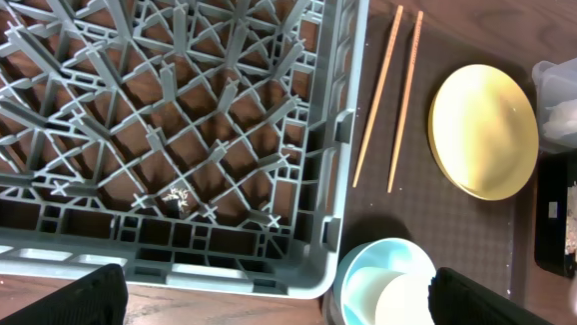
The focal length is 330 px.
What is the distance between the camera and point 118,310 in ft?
0.292

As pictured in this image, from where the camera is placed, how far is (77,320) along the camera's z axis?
71 mm

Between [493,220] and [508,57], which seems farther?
[508,57]

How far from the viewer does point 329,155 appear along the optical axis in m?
0.311

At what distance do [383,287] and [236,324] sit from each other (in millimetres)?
159

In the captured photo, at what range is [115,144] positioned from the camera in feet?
1.035

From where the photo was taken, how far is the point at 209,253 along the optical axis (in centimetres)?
32.0

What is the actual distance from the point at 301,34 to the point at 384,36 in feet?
0.384

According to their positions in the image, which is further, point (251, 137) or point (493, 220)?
point (493, 220)

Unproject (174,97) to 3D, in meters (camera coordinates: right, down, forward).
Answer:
(-0.117, -0.066, 0.328)

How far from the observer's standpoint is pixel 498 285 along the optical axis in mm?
448

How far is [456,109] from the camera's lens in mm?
449

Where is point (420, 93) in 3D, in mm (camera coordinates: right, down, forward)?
(175, -92, 437)

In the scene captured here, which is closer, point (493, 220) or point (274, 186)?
point (274, 186)

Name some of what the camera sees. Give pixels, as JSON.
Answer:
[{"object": "black tray", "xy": [571, 218]}]

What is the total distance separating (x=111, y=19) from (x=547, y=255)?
24.50 inches

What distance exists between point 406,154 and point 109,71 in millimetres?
349

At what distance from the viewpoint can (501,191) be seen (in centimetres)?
44.8
